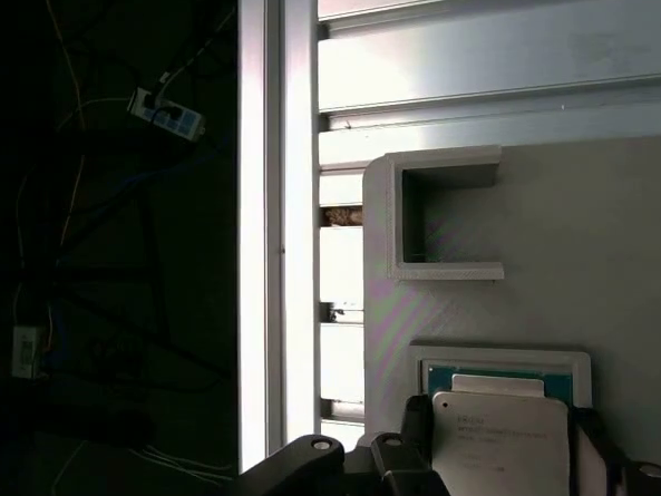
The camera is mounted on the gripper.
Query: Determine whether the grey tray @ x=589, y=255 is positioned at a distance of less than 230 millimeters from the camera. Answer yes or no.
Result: yes
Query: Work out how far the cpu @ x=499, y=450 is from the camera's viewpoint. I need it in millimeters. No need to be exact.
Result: 128 millimeters
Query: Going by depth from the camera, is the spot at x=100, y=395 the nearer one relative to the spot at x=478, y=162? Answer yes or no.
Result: no
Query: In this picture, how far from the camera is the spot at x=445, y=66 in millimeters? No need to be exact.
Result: 155 millimeters
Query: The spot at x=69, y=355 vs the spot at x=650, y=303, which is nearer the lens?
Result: the spot at x=650, y=303
